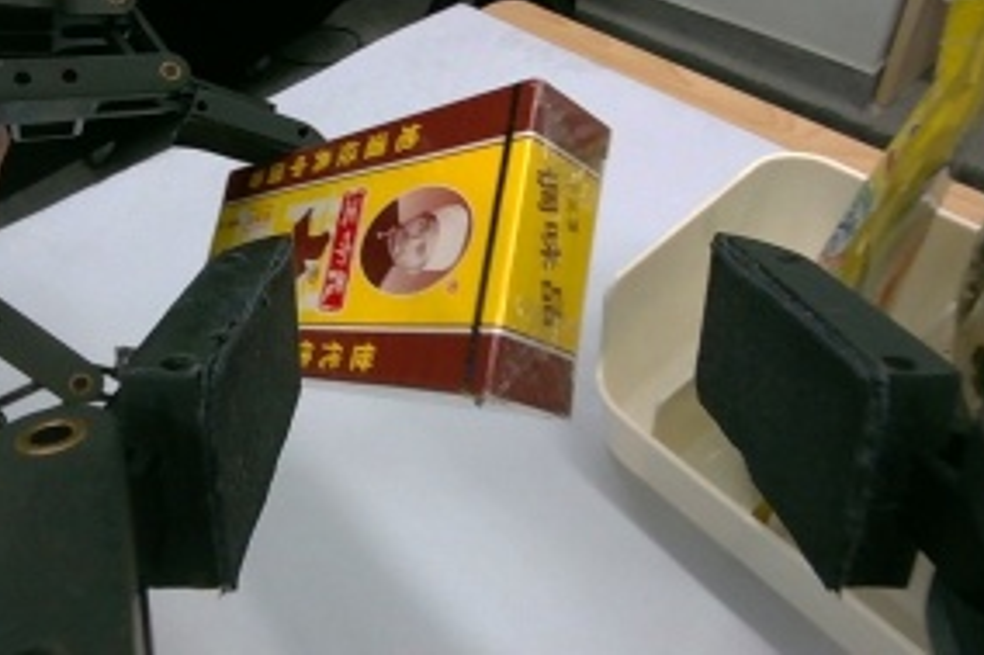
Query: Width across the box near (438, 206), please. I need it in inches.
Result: About 2.2 inches.
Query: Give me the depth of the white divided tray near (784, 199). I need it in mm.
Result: Its depth is about 341 millimetres.
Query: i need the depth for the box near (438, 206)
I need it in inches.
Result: Around 5.7 inches.
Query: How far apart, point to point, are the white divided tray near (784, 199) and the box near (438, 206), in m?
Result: The distance is about 0.251 metres.
